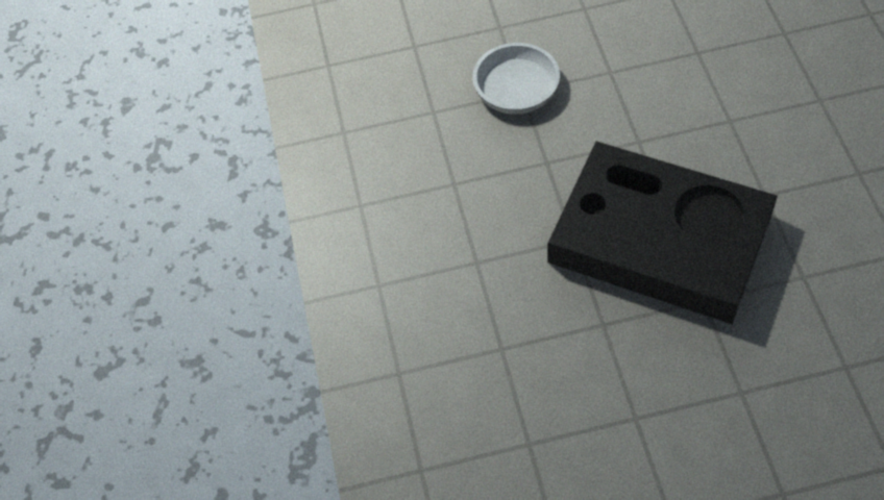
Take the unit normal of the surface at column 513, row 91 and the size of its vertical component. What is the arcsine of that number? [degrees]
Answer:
~90 deg
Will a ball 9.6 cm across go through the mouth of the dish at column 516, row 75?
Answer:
nope
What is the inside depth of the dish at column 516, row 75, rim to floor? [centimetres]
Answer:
~0.9 cm
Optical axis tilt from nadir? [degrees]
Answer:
~33 deg
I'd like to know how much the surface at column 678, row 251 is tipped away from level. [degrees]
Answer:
~0 deg
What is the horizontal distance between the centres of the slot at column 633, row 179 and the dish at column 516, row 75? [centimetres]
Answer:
~11.0 cm
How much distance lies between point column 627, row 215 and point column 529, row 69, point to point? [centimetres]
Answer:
~13.6 cm
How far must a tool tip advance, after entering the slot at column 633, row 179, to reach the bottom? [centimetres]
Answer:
~1.7 cm
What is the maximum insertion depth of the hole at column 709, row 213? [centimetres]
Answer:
~0.6 cm
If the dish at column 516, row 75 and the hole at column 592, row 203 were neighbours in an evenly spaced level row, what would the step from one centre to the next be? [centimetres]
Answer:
~11.2 cm
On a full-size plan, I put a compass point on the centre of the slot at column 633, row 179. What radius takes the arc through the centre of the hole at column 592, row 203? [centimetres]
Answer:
~2.9 cm
